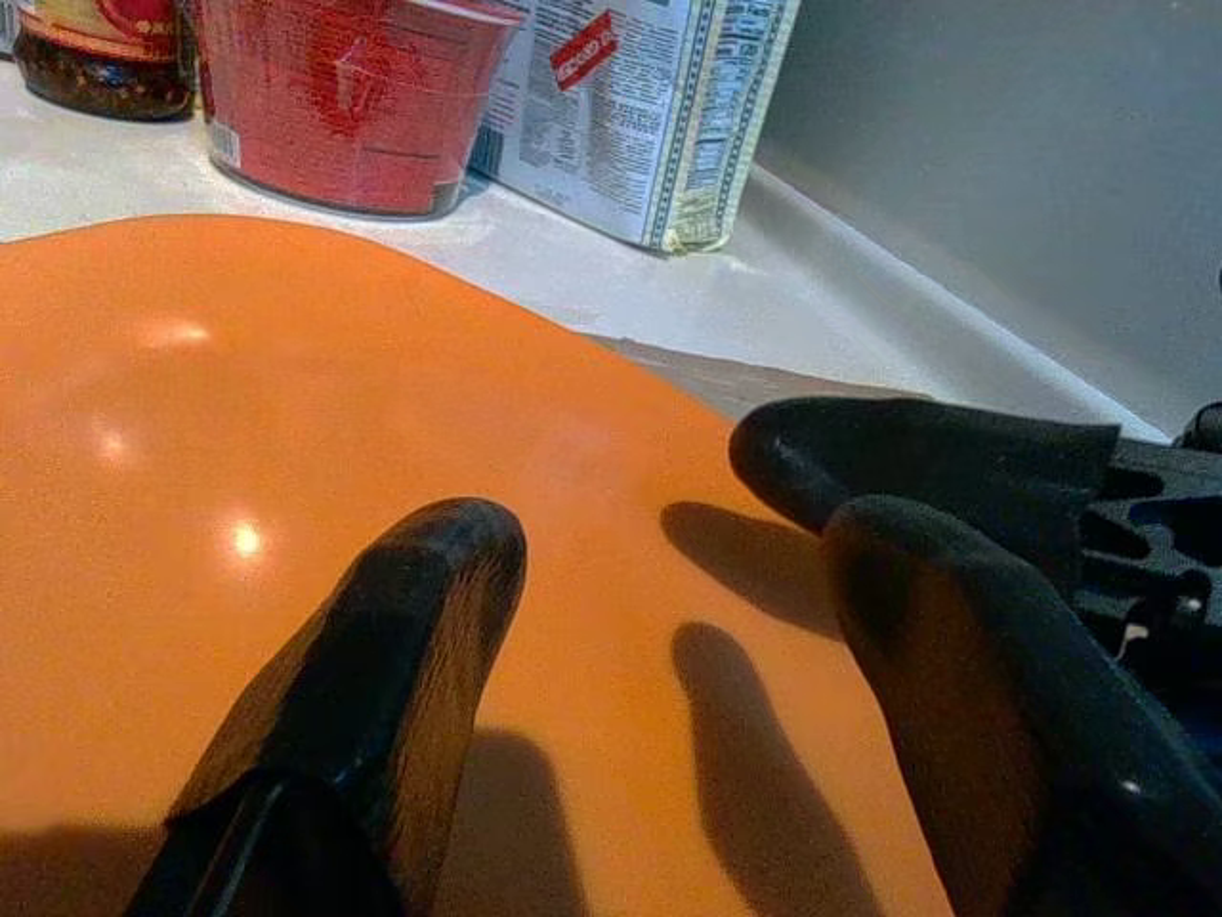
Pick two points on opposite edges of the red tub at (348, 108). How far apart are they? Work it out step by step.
True size ≈ 10.7 cm
Endpoints: (205, 108), (484, 108)
Size in the image = 484 − 205 = 279 px
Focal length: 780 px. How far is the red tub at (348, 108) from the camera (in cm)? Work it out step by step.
Depth = focal length × true size / size in the image = 780 × 10.7 / 279 = 29.9 cm
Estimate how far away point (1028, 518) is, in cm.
13.1
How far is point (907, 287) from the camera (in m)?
0.344
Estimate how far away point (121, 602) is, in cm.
11.5
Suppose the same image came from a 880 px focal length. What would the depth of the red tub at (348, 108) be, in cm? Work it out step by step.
Depth = focal length × true size / size in the image = 880 × 10.7 / 279 = 33.7 cm
